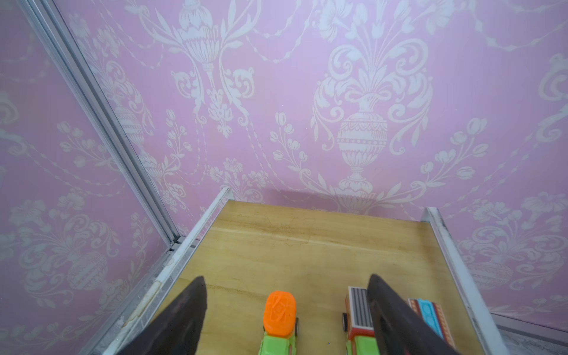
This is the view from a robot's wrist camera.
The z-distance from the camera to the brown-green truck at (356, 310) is 155 millimetres.
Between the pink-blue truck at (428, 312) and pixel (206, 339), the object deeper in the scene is pixel (206, 339).
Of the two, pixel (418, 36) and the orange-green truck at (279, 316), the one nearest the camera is the orange-green truck at (279, 316).
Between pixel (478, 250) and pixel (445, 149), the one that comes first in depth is pixel (445, 149).
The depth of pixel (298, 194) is 459 millimetres.
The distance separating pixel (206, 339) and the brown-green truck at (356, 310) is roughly 135 millimetres.
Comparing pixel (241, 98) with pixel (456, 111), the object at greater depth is pixel (241, 98).
